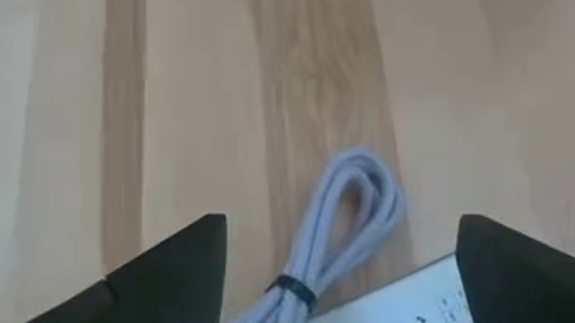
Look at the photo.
Please tell me whether pixel (407, 280) or pixel (369, 22) is farther from the camera.
It's pixel (369, 22).

What's the camera's distance to pixel (485, 201)? [cm]
Maybe 17.9 centimetres.

Need depth of pixel (537, 79) from the camera. [cm]
That's 19.4 centimetres.

Taking depth into account, what's the distance between pixel (407, 280) and pixel (364, 218)? [cm]
Roughly 2.4 centimetres.

I want to know how far pixel (364, 218) is from the camera. [cm]
17.8 centimetres.

depth of pixel (462, 173)
[cm]
About 18.2 centimetres.

I want to know how far pixel (425, 155) is from the camera. [cm]
Pixel (425, 155) sits about 18.5 centimetres away.

